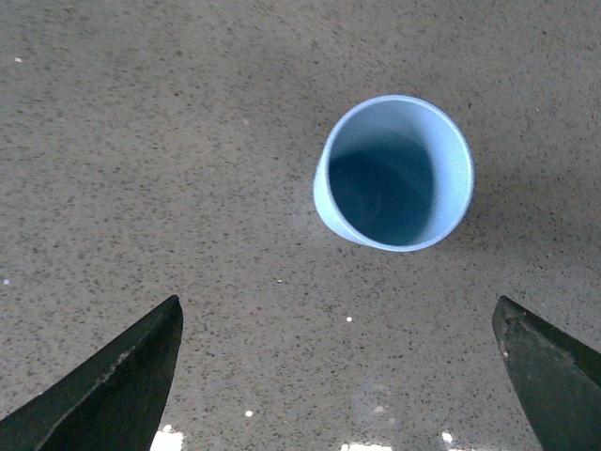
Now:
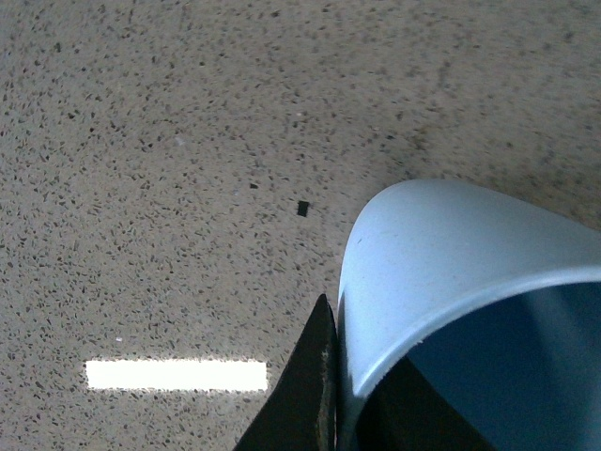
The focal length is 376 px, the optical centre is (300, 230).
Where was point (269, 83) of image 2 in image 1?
[307, 98]
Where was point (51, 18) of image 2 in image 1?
[177, 36]
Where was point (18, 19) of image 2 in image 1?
[156, 33]
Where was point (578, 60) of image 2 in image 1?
[476, 119]
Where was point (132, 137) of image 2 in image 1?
[215, 114]
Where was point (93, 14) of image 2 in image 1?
[205, 39]
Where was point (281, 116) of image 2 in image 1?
[311, 118]
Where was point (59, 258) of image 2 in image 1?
[143, 184]
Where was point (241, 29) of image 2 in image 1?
[294, 66]
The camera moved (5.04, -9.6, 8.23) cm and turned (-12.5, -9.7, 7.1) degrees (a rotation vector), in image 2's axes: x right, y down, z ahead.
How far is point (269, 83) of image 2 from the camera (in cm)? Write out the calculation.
In image 1: (307, 98)
Lens distortion: small
Corrected for the turn = (307, 98) rotated by (12.5, 9.7, -7.1) degrees = (352, -10)
Disparity in y = -10 − 83 = -93 px
Pixels from centre = -10 − 230 = -240 px
Depth = (focal length × move down − pixels from centre × move ahead) / disparity = (376 × (-9.6) − (-240) × 8.23) / (-93) = (-3609.6 − (-1975.2)) / (-93) = -1634.4 / (-93) = 17.6 cm
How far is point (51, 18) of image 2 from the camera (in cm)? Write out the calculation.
In image 1: (177, 36)
Lens distortion: small
Corrected for the turn = (177, 36) rotated by (12.5, 9.7, -7.1) degrees = (202, -54)
Disparity in x = 202 − 51 = 151 px
Pixels from centre = 202 − 300 = -98 px
Depth = (focal length × move right − pixels from centre × move ahead) / disparity = (376 × 5.04 − (-98) × 8.23) / 151 = (1895.04 − (-806.54)) / 151 = 2701.58 / 151 = 17.9 cm
